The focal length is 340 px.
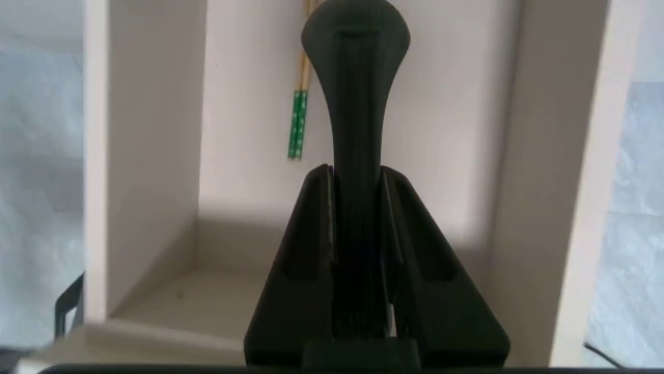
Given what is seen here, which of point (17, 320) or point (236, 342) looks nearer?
point (236, 342)

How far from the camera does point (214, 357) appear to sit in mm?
239

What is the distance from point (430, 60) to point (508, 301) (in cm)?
23.2

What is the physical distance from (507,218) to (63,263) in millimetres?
1053

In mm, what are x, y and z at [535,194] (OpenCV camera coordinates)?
(158, 8, 260)

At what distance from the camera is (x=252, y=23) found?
13.59 inches

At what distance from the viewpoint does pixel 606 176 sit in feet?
0.651

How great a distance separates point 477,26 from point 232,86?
25.1 centimetres

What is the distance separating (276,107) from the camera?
353 millimetres

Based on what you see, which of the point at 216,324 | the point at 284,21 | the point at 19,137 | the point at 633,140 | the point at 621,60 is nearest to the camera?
the point at 621,60

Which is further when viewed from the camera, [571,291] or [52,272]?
[52,272]

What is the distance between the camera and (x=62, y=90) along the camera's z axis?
0.802 metres

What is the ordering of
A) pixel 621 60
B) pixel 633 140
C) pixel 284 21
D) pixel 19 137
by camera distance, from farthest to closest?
pixel 19 137, pixel 633 140, pixel 284 21, pixel 621 60

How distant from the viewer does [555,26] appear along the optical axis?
10.03 inches

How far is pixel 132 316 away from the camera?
26.3 centimetres

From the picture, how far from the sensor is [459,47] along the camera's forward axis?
32.7cm

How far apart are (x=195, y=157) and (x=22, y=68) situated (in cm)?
78.6

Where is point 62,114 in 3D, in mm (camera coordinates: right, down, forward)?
(-650, -170, 814)

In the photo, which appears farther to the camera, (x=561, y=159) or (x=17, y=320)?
(x=17, y=320)

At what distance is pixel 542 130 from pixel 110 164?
0.319 m

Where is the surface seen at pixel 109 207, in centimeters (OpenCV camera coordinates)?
(-15.8, 1.6, 24.0)

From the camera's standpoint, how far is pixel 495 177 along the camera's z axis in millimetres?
330
